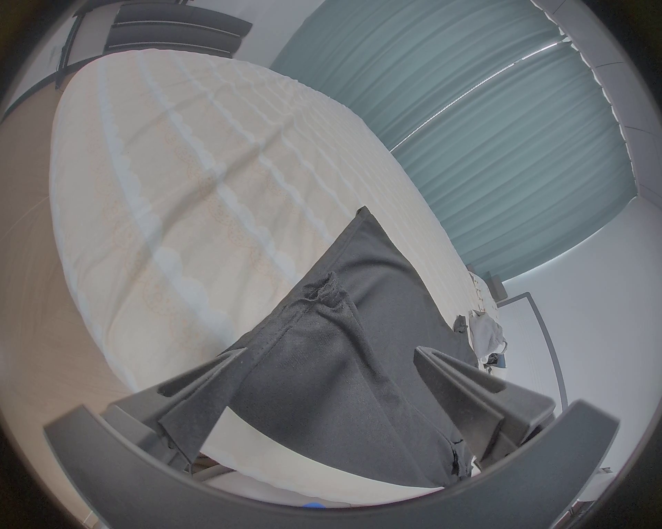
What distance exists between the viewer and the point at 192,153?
129 millimetres

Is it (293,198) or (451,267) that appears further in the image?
(451,267)

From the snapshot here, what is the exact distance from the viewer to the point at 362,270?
8.86 inches

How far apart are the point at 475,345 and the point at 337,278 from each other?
27.67 inches

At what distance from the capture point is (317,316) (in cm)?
15.9

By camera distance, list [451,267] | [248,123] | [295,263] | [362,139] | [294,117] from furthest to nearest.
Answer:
[451,267]
[362,139]
[294,117]
[248,123]
[295,263]

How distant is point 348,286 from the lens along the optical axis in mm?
195

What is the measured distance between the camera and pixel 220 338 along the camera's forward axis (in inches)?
4.00

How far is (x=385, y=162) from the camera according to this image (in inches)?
28.37

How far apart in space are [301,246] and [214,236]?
0.08 meters

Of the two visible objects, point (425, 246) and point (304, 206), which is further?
point (425, 246)

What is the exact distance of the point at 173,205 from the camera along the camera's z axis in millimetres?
106

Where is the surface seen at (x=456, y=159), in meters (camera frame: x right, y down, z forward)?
(1.048, -0.875, 1.155)

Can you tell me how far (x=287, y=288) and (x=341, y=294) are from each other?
0.06m

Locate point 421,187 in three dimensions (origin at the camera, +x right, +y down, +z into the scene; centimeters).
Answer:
(81.1, -69.6, 141.6)

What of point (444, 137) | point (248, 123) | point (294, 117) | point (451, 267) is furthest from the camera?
point (444, 137)

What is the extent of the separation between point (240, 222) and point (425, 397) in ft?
1.07

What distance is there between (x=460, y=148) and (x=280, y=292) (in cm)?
174.9

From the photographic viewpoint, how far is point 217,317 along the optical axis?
10.5cm

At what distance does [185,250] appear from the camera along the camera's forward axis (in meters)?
0.11

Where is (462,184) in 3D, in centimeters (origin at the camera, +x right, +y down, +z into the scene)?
(113.4, -68.9, 123.7)

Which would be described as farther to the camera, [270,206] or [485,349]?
[485,349]

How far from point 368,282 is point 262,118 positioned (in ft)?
1.01
